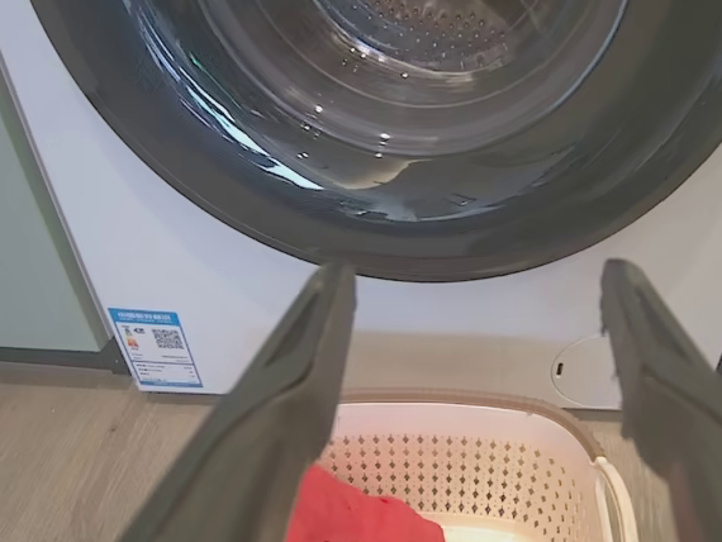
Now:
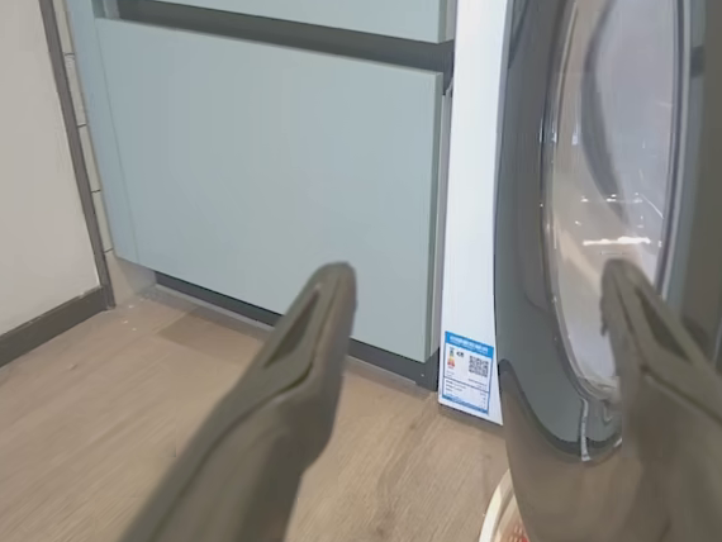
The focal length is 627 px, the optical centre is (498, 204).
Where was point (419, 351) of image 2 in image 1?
[89, 339]
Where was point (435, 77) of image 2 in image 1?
out of view
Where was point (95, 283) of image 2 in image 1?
out of view
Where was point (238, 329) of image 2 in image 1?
out of view
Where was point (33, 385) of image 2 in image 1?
out of view
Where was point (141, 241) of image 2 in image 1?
out of view
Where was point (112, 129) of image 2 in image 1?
out of view
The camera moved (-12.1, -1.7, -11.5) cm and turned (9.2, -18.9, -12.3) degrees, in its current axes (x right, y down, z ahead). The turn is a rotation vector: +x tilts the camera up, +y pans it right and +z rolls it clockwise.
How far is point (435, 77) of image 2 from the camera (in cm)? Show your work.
Same point in image 1: out of view, so can't triangulate
Depth by eye ≈ 64.7 cm
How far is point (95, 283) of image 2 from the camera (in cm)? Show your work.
Same point in image 1: out of view, so can't triangulate
Depth by eye ≈ 101.2 cm
